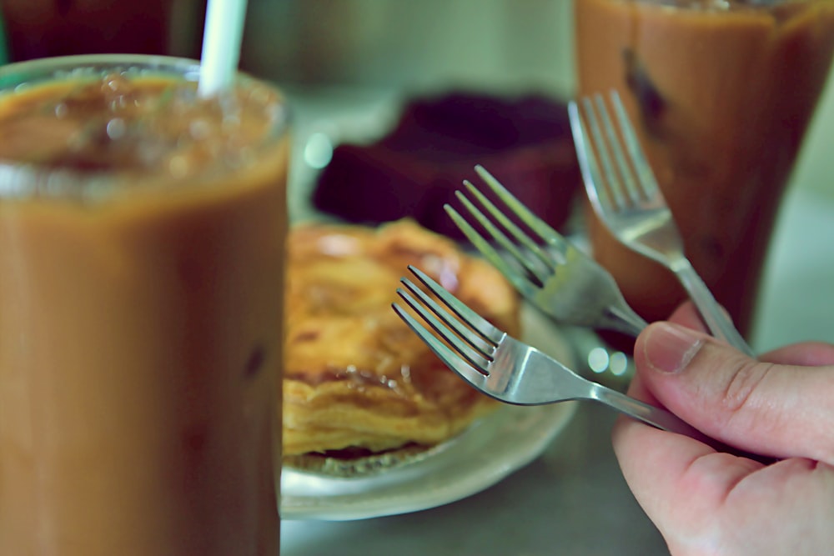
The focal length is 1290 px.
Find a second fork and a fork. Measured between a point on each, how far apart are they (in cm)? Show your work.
Second fork: pixel (543, 262), depth ≈ 39.5 cm
Fork: pixel (509, 358), depth ≈ 35.0 cm
Offset in the image plane ≈ 3.0 cm
Depth offset = 39.5 - 35.0 = 4.5 cm
Distance = √(offset in the image plane² + depth offset²) = √(3.0² + 4.5²) = 5.4 cm
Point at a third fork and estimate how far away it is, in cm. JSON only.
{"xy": [638, 203], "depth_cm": 42.2}
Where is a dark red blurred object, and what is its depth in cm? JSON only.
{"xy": [453, 158], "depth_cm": 55.3}
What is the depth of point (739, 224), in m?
0.440
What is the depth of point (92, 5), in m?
0.394
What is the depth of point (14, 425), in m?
0.295
